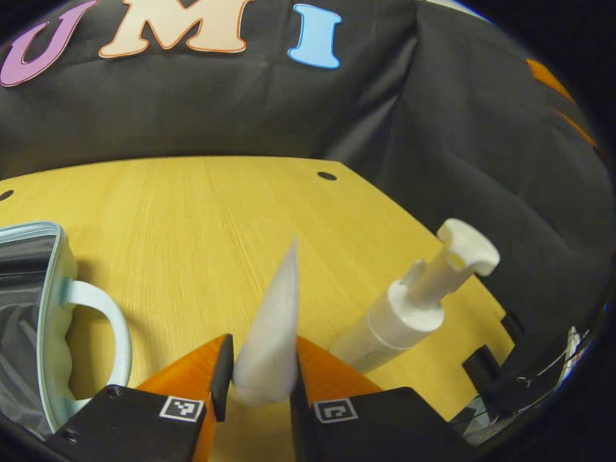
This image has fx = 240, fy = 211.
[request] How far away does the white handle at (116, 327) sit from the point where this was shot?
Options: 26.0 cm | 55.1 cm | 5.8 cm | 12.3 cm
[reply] 12.3 cm
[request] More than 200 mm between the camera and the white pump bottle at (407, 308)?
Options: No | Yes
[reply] No
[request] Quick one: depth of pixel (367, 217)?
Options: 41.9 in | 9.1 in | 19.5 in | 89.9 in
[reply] 19.5 in
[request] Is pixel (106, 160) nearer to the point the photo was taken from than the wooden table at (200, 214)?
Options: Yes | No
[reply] No
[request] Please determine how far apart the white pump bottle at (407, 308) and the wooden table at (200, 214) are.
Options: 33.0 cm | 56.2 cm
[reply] 33.0 cm
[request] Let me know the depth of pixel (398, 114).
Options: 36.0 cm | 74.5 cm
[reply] 74.5 cm
